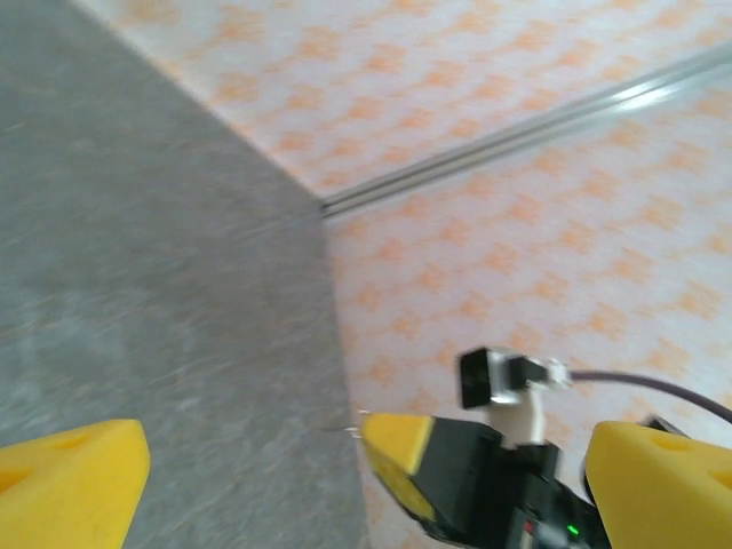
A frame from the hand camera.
[request] Tell me the depth offset from the surface at (238, 89) to the surface at (467, 238). Use m. Tell me briefly.
[reply] Approximately 0.20 m.
[request] Tell me the depth offset from the surface at (512, 31) to the surface at (506, 222). Use m. Tell me briefly.
[reply] Approximately 0.19 m.
